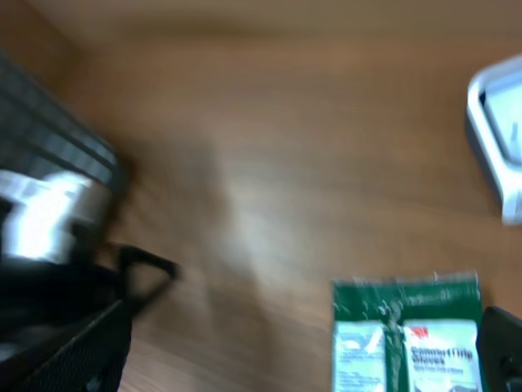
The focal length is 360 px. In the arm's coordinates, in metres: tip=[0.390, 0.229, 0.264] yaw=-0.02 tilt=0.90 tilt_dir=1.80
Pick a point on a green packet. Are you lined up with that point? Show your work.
Green packet: at (408, 321)
Spot straight below the gripper: (391, 348)
Gap right in the picture ≈ 0.017 m
Gap up in the picture ≈ 0.022 m
Picture right, in the arm's axes = (cos(yaw), sin(yaw)) = (cos(-0.02), sin(-0.02)) = (1.000, -0.020)
Picture up, in the arm's axes = (-sin(yaw), cos(yaw)) = (0.020, 1.000)
Move = gap right × picture right + gap up × picture up = 0.017 × (1.000, -0.020) + 0.022 × (0.020, 1.000) = (0.017, 0.022) m
New position = tip + move = (0.390, 0.229) + (0.017, 0.022) = (0.407, 0.251) m
Distance to move = √(0.017² + 0.022²) = 0.028 m
Lined up (within 0.02 m)? 0.028 ≥ 0.02, so no
